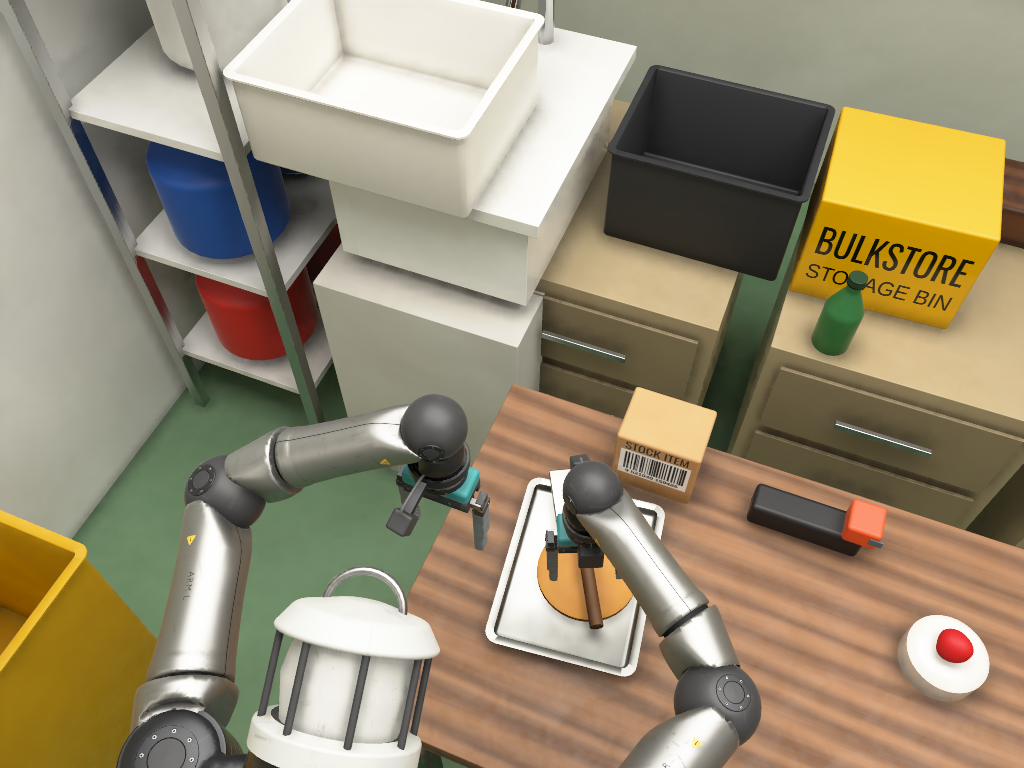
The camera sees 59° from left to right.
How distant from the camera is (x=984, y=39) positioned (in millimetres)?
2462

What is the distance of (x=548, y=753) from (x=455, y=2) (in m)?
1.246

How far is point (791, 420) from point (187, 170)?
4.291 ft

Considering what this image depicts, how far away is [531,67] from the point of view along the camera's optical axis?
1.612 metres

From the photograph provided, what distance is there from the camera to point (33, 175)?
5.860 ft

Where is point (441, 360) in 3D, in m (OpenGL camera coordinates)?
(-0.146, 0.049, -1.878)

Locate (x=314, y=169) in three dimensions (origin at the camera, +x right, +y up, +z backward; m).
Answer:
(-0.345, 0.375, -1.580)

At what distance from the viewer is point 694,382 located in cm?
185.9

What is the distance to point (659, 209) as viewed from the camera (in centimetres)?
175.3

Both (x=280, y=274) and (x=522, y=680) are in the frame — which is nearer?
(x=522, y=680)

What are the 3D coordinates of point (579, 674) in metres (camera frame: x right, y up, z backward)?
(0.095, -0.408, -1.269)

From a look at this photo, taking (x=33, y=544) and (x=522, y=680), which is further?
(x=33, y=544)

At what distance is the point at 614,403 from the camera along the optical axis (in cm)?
200.2

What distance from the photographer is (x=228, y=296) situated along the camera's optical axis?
209.4 cm

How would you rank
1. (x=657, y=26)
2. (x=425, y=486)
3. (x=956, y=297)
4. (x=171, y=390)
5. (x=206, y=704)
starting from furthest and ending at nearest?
(x=657, y=26) > (x=171, y=390) > (x=956, y=297) > (x=425, y=486) > (x=206, y=704)

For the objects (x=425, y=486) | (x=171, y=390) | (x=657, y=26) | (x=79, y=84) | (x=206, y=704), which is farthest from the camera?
(x=657, y=26)

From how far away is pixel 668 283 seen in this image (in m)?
1.786

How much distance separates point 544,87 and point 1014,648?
1.243m

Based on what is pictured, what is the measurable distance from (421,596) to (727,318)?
1.132m

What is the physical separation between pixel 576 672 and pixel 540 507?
0.864 ft

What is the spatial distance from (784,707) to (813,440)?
2.364 ft

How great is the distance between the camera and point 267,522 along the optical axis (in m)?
2.277

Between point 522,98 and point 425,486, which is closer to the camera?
point 425,486
